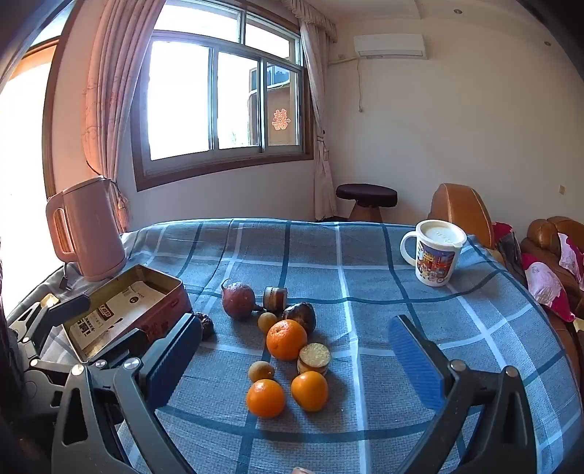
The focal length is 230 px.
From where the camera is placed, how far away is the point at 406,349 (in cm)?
8.8

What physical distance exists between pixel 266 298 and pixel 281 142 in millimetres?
2092

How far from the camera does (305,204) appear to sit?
2.420 m

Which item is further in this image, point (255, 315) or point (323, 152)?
point (323, 152)

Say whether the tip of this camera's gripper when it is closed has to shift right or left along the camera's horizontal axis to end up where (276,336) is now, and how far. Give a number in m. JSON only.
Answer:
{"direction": "left", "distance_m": 0.021}

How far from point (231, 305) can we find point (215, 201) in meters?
1.351

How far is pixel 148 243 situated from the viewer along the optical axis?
0.476m

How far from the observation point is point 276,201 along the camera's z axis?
6.628 ft

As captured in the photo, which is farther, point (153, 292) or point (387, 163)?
point (387, 163)

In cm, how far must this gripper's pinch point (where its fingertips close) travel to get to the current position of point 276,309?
18.4

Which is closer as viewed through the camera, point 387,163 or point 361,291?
point 361,291

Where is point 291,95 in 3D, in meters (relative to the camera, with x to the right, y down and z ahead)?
(-0.028, -1.643, 1.948)

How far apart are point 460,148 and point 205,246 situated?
2445mm

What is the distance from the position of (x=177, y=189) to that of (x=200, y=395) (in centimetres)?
130.2

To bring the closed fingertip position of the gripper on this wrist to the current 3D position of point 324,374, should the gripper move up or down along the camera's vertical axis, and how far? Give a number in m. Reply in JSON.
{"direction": "down", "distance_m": 0.096}

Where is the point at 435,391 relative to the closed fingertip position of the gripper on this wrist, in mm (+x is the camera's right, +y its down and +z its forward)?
(51, 15, -71)

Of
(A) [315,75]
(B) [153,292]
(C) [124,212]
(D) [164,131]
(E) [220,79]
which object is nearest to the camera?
(B) [153,292]

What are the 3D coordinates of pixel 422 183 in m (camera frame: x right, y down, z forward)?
(1.363, -0.723, 2.029)

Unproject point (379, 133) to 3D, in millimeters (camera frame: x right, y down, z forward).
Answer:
(931, -1279, 2079)

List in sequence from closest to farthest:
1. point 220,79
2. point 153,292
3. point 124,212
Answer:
point 153,292 → point 124,212 → point 220,79

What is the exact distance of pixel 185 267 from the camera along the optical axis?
16.68 inches

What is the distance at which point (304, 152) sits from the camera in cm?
223.6

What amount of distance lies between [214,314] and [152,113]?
135.4 cm

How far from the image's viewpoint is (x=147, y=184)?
1.026 meters

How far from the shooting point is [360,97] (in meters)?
2.001

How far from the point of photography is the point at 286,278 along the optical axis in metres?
0.394

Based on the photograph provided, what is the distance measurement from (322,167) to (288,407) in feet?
7.951
